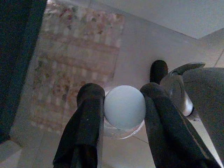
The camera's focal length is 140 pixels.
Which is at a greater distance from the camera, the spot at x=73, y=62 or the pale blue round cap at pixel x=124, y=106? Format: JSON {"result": "spot at x=73, y=62"}
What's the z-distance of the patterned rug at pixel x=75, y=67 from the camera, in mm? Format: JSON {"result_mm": 687}
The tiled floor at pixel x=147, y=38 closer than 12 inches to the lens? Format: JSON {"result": false}
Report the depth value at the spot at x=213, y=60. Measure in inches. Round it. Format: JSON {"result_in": 23}
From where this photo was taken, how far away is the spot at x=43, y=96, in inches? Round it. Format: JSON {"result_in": 29}
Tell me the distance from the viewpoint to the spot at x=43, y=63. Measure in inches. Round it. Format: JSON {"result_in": 28}
